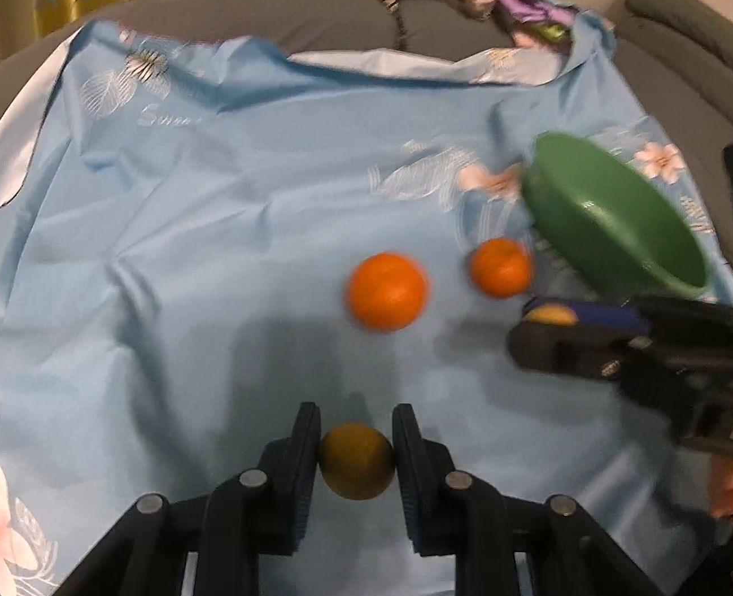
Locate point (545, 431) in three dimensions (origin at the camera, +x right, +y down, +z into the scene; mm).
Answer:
(106, 76, 173)

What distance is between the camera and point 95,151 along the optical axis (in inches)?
10.63

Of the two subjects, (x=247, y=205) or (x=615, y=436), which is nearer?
(x=615, y=436)

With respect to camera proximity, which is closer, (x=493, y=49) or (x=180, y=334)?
(x=180, y=334)

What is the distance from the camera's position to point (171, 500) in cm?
10.9

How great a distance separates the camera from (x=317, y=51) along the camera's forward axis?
0.409 m

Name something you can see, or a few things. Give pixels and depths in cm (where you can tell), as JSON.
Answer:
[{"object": "blue floral cloth", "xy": [189, 239], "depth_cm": 19.9}, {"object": "green bowl", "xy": [612, 222]}, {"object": "small dull-orange fruit", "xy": [356, 468], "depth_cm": 9.8}]

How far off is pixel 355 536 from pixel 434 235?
0.213m

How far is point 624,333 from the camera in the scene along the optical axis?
0.296ft

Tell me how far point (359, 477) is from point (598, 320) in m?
0.112

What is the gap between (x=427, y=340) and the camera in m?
0.205

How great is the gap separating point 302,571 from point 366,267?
0.158 metres

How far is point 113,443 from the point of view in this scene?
0.388 ft

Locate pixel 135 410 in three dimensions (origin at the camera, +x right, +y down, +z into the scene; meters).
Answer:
(-0.107, 0.050, 0.127)

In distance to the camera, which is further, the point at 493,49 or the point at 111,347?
the point at 493,49

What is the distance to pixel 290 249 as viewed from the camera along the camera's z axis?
9.13 inches

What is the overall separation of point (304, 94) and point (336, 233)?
0.323 metres

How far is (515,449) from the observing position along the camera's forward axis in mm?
166
